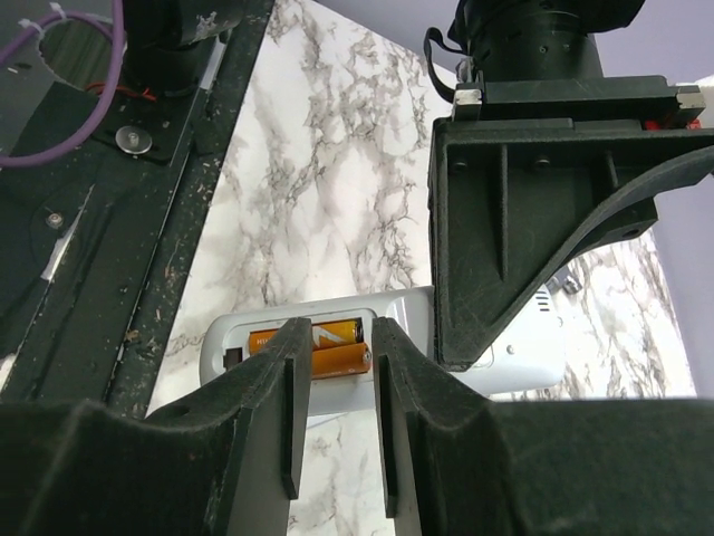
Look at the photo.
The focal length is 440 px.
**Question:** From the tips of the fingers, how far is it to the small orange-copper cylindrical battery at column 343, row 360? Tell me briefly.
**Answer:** The small orange-copper cylindrical battery at column 343, row 360 is 0.017 meters away.

